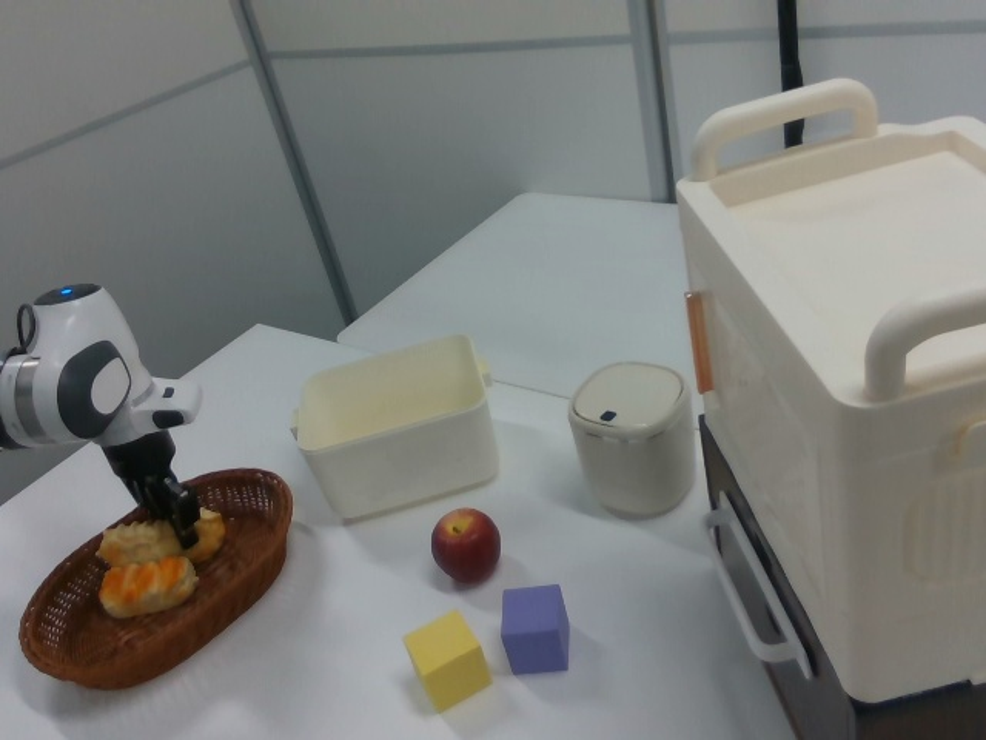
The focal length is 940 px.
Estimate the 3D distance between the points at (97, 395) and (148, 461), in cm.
16.2
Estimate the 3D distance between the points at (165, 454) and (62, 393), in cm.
20.2
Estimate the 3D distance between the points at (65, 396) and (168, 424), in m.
0.156
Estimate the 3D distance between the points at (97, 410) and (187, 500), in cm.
20.0
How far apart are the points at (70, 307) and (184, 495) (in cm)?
26.1
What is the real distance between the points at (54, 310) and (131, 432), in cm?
16.5
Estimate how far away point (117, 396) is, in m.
0.983
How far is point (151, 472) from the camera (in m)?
1.099
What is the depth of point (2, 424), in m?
0.936
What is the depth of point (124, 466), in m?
1.087
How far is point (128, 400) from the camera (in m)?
1.050
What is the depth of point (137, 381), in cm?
105.4
